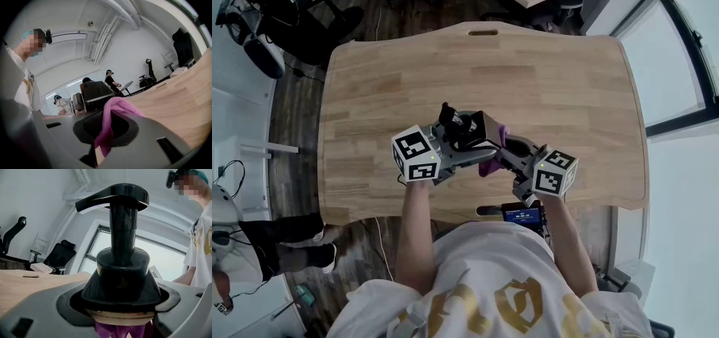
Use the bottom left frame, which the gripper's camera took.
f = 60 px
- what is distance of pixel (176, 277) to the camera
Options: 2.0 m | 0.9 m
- 0.9 m
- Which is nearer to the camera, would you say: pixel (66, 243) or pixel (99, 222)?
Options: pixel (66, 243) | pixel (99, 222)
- pixel (66, 243)
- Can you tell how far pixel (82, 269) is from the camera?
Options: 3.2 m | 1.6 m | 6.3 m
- 1.6 m
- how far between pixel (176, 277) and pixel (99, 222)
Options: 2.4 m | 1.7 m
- 2.4 m
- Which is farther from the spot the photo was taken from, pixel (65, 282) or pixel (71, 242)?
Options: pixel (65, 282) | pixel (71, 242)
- pixel (71, 242)
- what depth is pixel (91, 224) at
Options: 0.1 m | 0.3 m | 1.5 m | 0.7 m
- 1.5 m
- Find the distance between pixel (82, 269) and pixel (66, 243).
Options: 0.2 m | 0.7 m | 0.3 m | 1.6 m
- 0.7 m
